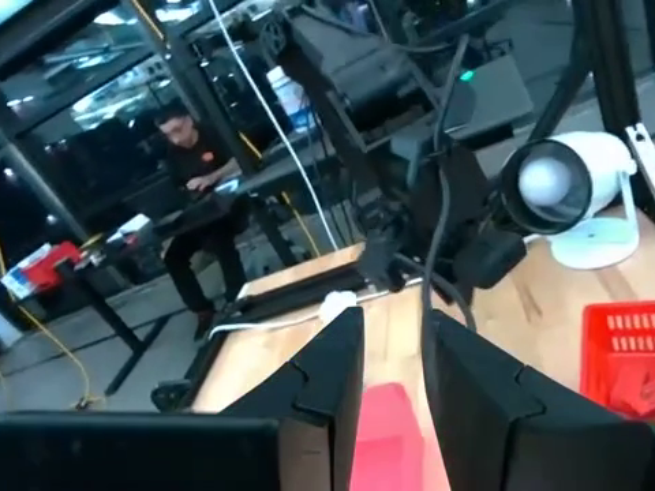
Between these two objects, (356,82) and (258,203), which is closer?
(356,82)

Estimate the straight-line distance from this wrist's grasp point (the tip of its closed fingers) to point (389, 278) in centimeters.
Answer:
30.5

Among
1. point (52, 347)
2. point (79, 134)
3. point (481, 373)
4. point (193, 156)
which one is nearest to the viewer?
point (481, 373)

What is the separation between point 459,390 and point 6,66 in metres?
4.56

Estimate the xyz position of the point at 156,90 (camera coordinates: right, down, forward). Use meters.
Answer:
(-1.378, -1.251, 3.637)

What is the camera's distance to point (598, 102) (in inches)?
23.06

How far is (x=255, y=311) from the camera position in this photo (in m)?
0.87

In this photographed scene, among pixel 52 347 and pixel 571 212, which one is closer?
pixel 571 212

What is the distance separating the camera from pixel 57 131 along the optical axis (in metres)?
3.76

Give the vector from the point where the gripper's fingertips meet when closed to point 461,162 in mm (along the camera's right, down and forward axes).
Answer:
(89, -84, 229)

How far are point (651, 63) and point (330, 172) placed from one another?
3223 millimetres

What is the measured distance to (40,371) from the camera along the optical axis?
3.83 m

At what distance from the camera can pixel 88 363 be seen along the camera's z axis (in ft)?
11.51

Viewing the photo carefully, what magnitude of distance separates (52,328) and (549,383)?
5.51 meters

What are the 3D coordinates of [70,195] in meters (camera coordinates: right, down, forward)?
(-2.233, -0.433, 3.939)

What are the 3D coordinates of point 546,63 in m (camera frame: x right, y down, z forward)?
(1.617, -1.344, 3.171)

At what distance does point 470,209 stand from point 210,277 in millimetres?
3254

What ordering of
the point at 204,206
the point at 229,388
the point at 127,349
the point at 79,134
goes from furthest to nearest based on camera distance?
the point at 79,134, the point at 127,349, the point at 204,206, the point at 229,388

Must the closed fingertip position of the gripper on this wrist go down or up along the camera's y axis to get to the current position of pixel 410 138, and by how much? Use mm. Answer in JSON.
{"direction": "up", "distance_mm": 109}

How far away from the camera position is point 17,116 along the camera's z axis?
3.72 metres

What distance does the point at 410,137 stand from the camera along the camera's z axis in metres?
0.36

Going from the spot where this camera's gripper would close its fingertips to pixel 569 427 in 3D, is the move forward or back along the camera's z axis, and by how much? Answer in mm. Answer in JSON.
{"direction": "back", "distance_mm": 59}

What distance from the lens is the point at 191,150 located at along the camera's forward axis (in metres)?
2.68

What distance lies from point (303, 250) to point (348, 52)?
8.149ft

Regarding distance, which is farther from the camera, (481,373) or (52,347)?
(52,347)

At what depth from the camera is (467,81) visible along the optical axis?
1.38 m

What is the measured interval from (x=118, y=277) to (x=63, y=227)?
944mm
